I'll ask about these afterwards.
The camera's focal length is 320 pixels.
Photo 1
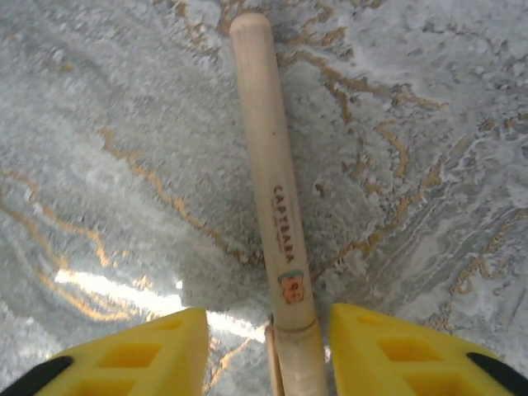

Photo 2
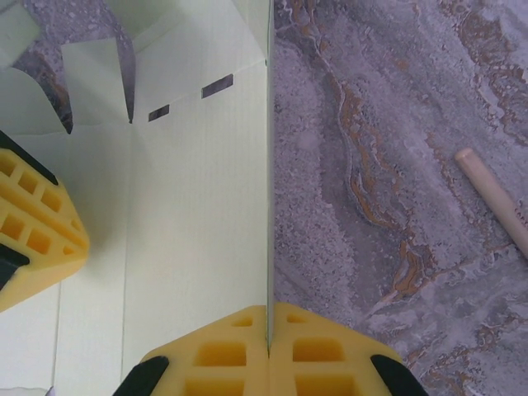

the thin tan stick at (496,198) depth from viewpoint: 17 cm.
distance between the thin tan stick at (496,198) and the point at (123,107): 21 cm.
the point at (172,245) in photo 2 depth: 15 cm.
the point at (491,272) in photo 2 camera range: 17 cm.
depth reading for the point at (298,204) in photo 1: 9 cm.
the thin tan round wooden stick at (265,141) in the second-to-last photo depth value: 8 cm.
